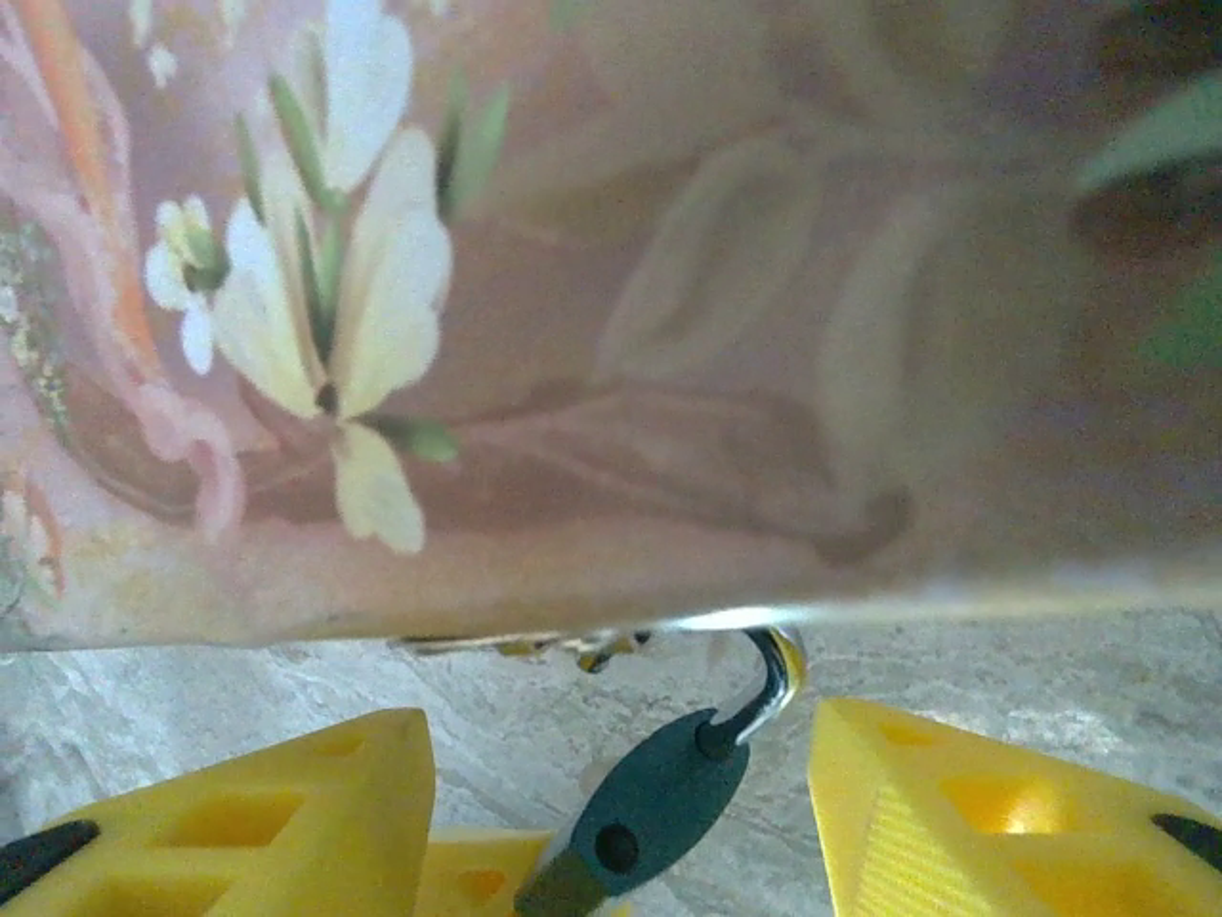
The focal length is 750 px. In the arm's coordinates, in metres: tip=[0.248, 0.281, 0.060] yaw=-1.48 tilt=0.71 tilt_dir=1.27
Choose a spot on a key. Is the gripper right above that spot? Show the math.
Key: at (556, 889)
Spot straight below the gripper: (779, 626)
Gap right in the image ≈ -0.006 m
Gap up in the image ≈ -0.022 m
Image right, in the arm's axes = (cos(yaw), sin(yaw)) = (cos(-1.48), sin(-1.48)) = (0.091, -0.996)
Image up, in the arm's axes = (-sin(yaw), cos(yaw)) = (0.996, 0.091)
Move = gap right × image right + gap up × image up = -0.006 × (0.091, -0.996) + (-0.022) × (0.996, 0.091) = (-0.022, 0.004) m
Target = tip + move = (0.248, 0.281) + (-0.022, 0.004) = (0.226, 0.285) m
Distance to move = √((-0.022)² + 0.004²) = 0.022 m
Lined up (within 0.02 m)? 0.022 ≥ 0.02, so no
